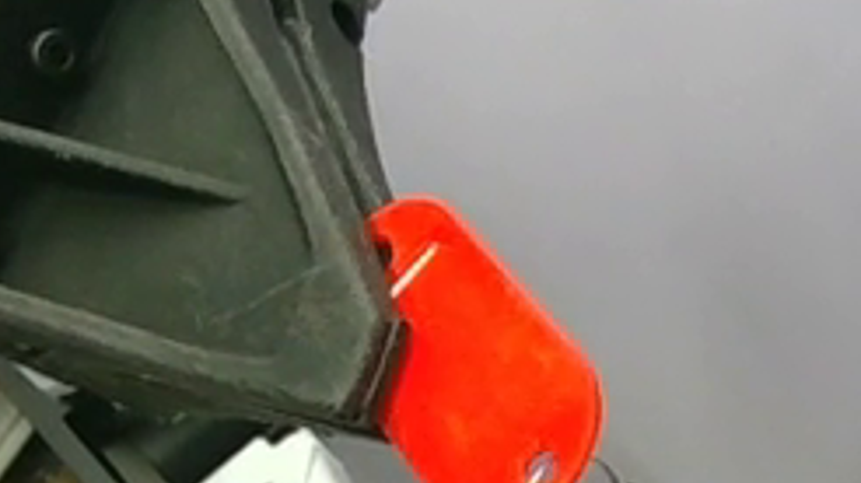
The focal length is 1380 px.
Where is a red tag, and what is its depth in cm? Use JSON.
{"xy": [481, 369], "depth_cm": 14.6}
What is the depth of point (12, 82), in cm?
18.5
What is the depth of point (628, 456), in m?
0.70
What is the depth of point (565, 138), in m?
0.60
